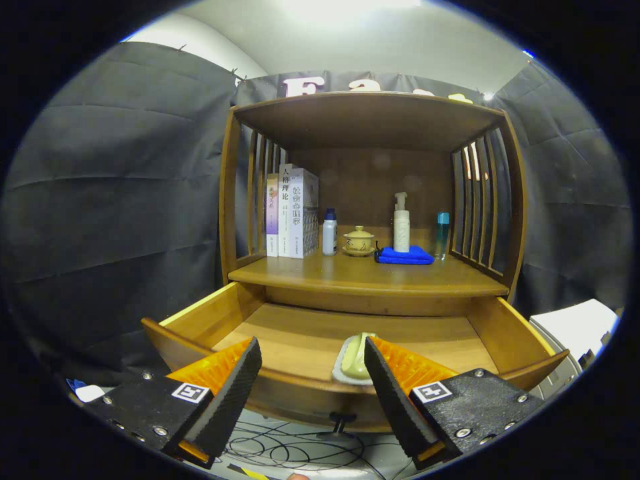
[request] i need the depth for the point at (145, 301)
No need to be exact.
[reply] 67 centimetres
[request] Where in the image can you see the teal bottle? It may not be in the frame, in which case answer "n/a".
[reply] (442, 234)
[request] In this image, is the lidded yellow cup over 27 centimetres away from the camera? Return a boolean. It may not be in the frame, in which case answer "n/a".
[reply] True
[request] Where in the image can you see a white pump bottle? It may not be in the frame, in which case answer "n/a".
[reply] (402, 223)
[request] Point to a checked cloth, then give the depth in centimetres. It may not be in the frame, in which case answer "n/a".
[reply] n/a
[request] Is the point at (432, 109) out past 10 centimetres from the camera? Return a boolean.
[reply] True
